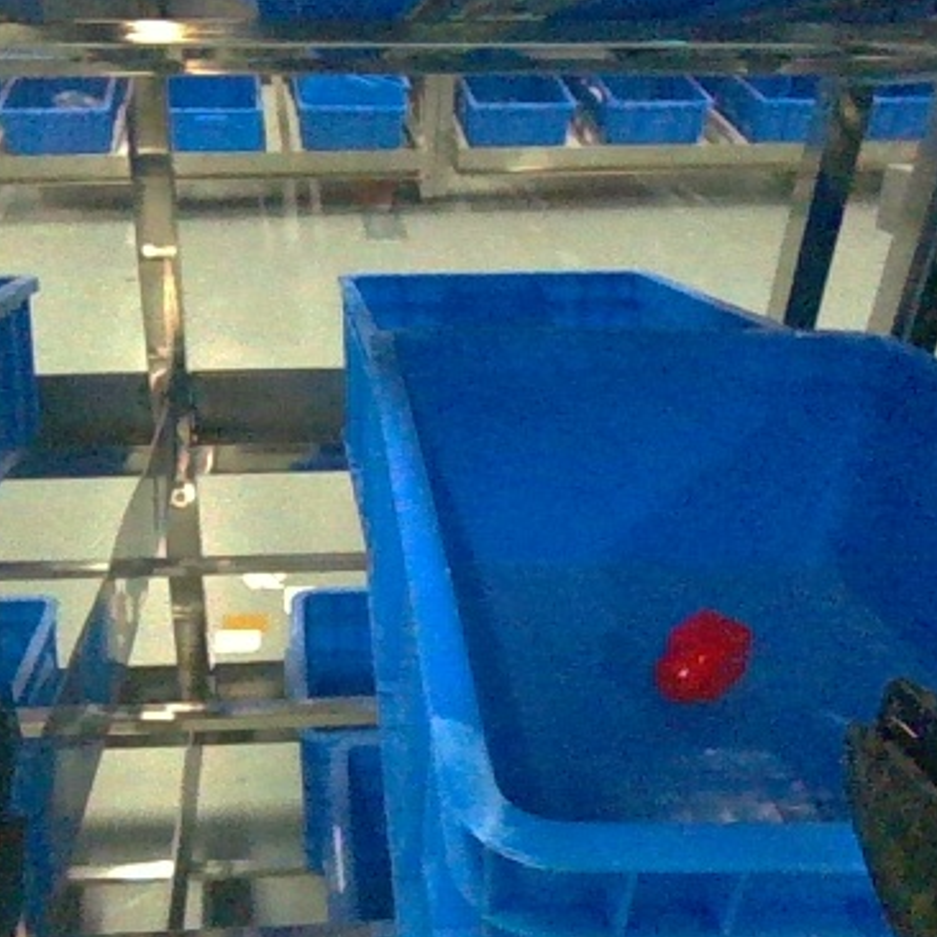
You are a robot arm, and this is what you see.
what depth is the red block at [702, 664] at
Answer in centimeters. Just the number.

55.7

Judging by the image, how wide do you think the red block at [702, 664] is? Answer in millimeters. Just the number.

45

